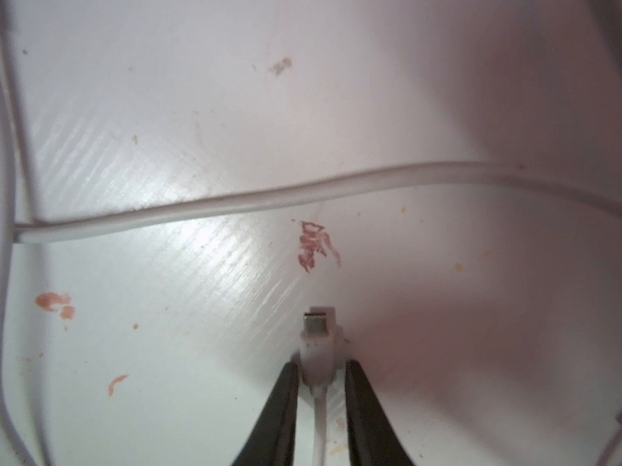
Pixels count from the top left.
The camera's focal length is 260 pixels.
Checking: how far is the spot at pixel (291, 29) from my camera right now? Answer in millimetres. Tell me briefly.
Answer:
Seen from the camera, the spot at pixel (291, 29) lies at a depth of 70 mm.
Need to know if the spot at pixel (341, 90) is further from the camera than the spot at pixel (65, 313). (yes/no)
Answer:
No.
Let me know whether the spot at pixel (331, 51) is farther from the camera than 100 mm. (yes/no)
Answer:
No.
Would you say the spot at pixel (71, 214) sits under 38 mm away from the camera? (yes/no)
Answer:
No.
what's the real distance the spot at pixel (341, 90) to the spot at pixel (499, 437)
Answer in millimetres. Tell me briefly.
Answer:
Straight-line distance, the spot at pixel (341, 90) to the spot at pixel (499, 437): 135 mm.
please estimate depth for the spot at pixel (147, 252)
Answer in millimetres. Tell me briefly.
Answer:
The camera sees the spot at pixel (147, 252) at a depth of 88 mm.
